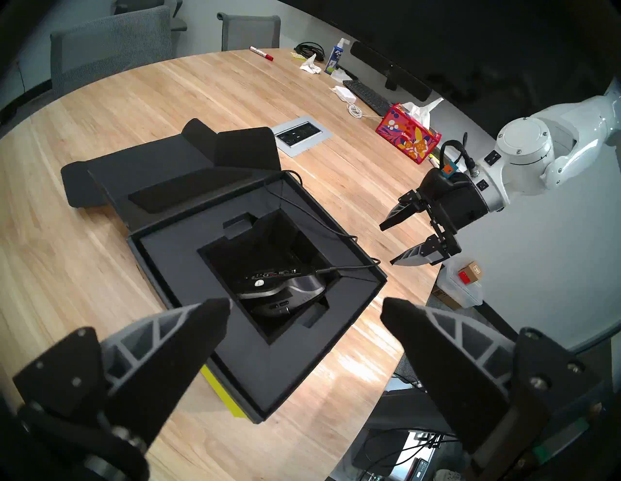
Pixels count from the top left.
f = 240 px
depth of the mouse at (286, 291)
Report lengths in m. ~0.262 metres
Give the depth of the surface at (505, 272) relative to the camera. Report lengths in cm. ~142.0 centimetres
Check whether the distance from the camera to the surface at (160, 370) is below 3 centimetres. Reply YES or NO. NO
